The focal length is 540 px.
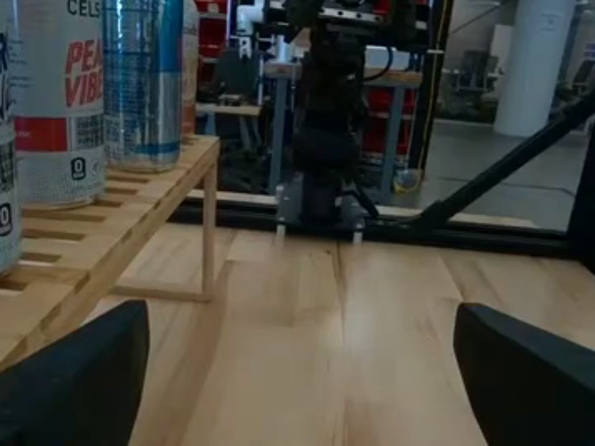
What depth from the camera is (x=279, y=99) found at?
117.66 inches

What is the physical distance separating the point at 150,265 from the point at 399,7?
1.276 feet

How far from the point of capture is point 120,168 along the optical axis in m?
0.356

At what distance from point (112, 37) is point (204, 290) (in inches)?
11.52

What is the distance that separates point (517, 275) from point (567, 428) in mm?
670

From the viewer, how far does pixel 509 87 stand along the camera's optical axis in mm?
5245

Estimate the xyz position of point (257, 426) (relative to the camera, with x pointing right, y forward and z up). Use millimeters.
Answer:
(-29, 377, -145)

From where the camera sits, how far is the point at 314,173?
0.758 metres

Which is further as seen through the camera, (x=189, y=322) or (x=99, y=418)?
(x=189, y=322)

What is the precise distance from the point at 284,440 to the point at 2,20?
0.998 ft

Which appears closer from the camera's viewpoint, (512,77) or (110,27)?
(110,27)

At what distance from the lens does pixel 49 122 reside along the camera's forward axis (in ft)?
0.830

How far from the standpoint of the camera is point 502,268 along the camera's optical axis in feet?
2.369

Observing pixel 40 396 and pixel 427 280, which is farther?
pixel 427 280

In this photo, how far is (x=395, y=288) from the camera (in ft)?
2.049

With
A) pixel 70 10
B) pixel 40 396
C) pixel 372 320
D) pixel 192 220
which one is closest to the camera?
pixel 40 396

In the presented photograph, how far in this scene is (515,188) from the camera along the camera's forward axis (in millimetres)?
4629

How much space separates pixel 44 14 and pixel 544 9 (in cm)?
560.8

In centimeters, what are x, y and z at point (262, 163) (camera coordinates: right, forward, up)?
(-25.4, 385.2, 41.9)

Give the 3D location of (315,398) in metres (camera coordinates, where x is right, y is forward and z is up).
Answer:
(0.014, 0.414, -0.136)

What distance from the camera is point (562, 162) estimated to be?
5.446 metres

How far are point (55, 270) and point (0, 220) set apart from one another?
32mm

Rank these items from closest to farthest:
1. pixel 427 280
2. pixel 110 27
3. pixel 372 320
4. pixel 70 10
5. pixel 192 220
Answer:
pixel 70 10, pixel 110 27, pixel 372 320, pixel 427 280, pixel 192 220
